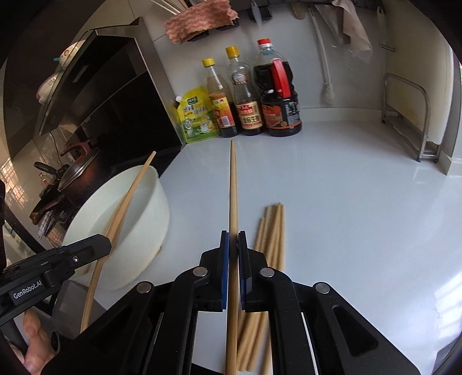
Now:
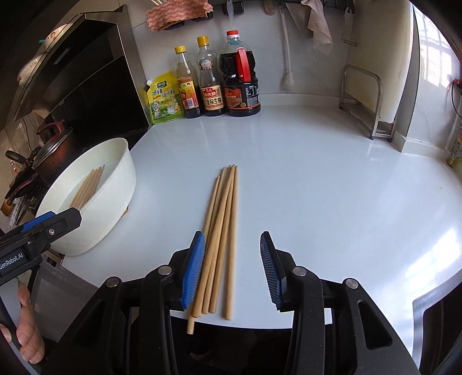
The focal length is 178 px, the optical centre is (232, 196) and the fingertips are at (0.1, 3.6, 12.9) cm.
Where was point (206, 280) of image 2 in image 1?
[246, 342]
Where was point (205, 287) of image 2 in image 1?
[244, 348]
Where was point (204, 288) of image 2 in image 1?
[243, 349]
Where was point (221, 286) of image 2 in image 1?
[262, 346]
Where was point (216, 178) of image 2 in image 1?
[260, 218]
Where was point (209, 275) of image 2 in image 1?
[250, 338]
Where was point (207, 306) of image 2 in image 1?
[244, 365]
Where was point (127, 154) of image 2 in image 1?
[157, 189]
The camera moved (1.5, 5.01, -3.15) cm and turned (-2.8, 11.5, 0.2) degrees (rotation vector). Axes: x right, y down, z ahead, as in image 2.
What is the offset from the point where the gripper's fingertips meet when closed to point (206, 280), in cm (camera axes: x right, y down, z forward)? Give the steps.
Match in image 1: (246, 342)
Lens distortion: too large to triangulate
Depth ≈ 17.8 cm
Right of the camera ≈ -2.8 cm
Down from the camera ≈ 9.1 cm
From the fingertips = (right, down, depth) − fingertips = (-2.8, 9.1, 17.8) − (0.1, 3.6, 12.9) = (-2.9, 5.5, 4.9) cm
Between the fingers? no
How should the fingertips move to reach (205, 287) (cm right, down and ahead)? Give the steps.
Match in image 1: (244, 348)
Lens distortion: too large to triangulate
Depth ≈ 17.3 cm
Right of the camera ≈ -2.9 cm
Down from the camera ≈ 9.7 cm
From the fingertips = (right, down, depth) − fingertips = (-2.9, 9.7, 17.3) − (0.1, 3.6, 12.9) = (-3.0, 6.1, 4.4) cm
Between the fingers? no
